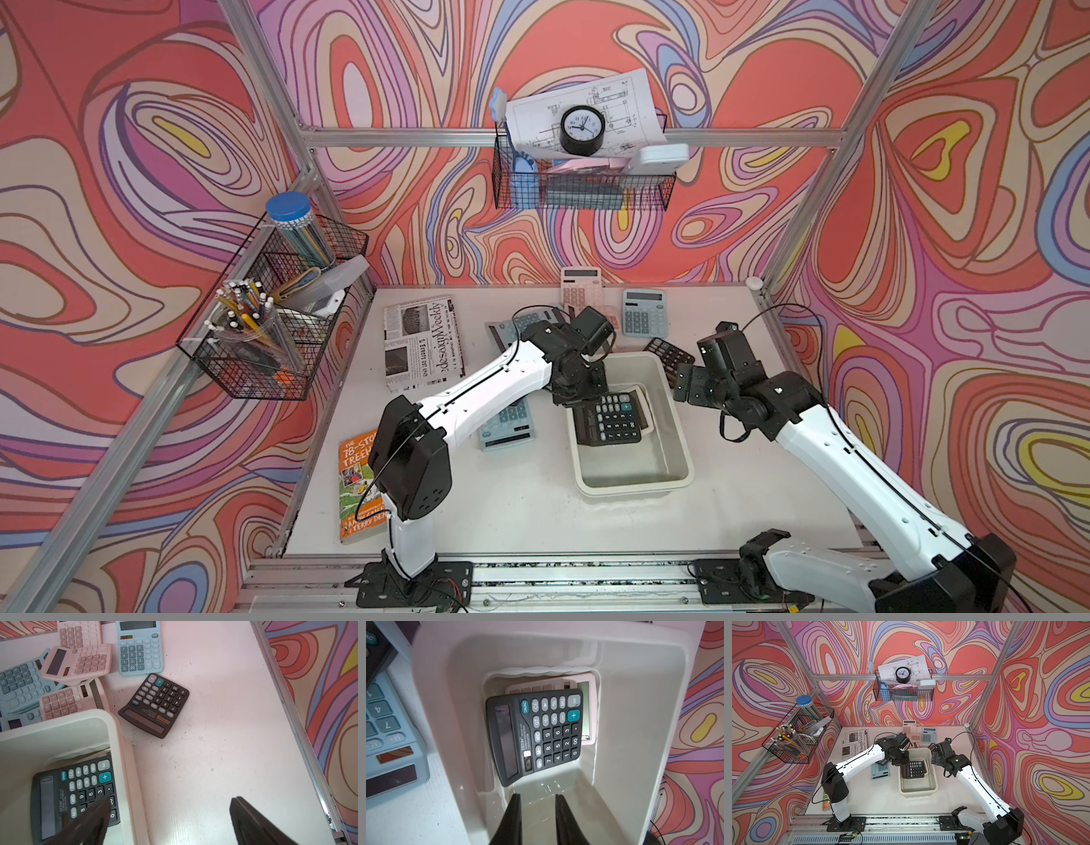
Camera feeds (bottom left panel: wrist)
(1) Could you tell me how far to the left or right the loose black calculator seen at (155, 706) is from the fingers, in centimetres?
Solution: left by 4.5
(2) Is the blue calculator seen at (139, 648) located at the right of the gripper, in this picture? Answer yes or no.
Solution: no
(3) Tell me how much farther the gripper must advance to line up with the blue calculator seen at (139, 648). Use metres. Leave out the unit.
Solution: 0.334
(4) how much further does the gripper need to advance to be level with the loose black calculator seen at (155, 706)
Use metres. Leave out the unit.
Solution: 0.229
